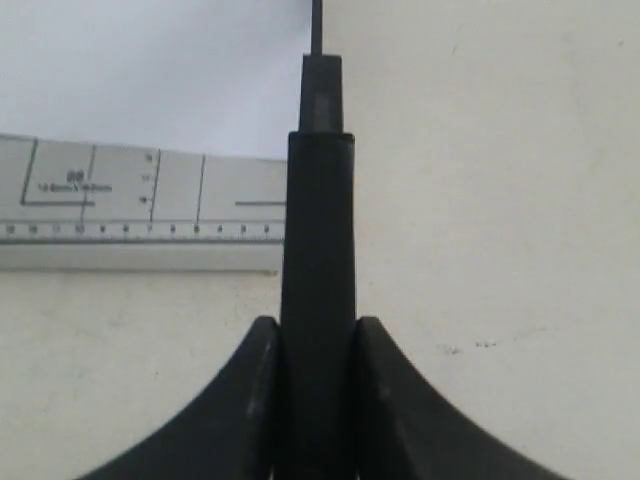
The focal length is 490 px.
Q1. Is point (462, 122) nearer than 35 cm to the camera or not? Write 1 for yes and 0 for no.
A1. 1

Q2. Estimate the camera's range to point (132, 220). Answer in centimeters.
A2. Point (132, 220) sits about 21.7 cm away.

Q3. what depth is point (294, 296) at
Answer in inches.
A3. Depth: 4.0 in.

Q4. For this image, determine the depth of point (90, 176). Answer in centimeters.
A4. Point (90, 176) sits about 22.5 cm away.

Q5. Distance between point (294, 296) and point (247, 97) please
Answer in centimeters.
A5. They're about 15.9 cm apart.

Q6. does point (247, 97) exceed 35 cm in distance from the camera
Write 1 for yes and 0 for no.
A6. 0

